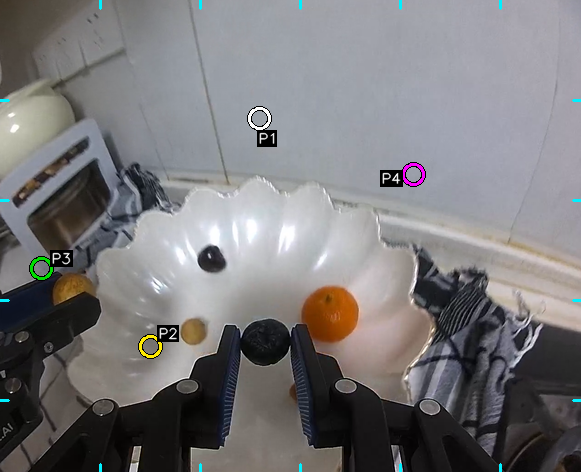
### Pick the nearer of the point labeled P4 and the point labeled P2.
the point labeled P2

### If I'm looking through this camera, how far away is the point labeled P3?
25.8cm

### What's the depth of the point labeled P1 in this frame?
27.0cm

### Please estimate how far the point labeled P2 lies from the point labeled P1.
24.4cm

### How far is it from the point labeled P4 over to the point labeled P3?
45.1cm

